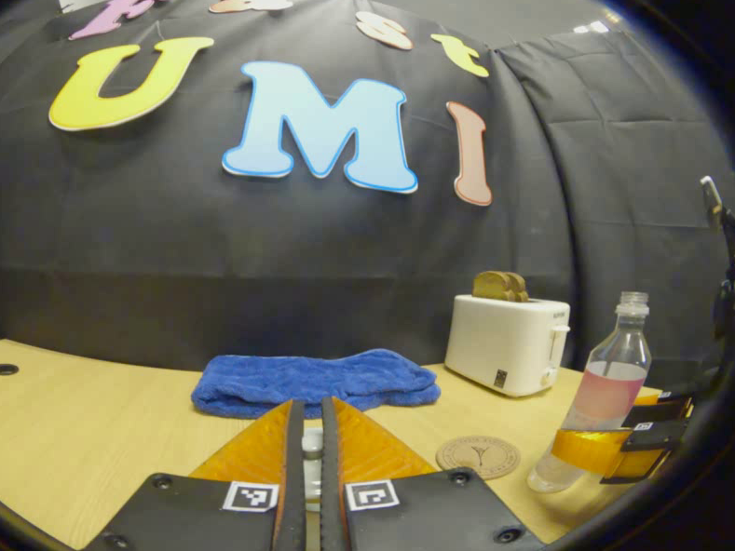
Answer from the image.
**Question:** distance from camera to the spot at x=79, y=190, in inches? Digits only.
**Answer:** 12.1

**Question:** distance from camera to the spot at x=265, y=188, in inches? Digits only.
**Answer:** 18.1

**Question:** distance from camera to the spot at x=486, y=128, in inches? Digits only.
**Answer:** 27.0

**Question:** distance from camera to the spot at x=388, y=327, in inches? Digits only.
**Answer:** 22.4

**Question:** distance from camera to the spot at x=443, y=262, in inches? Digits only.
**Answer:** 24.2

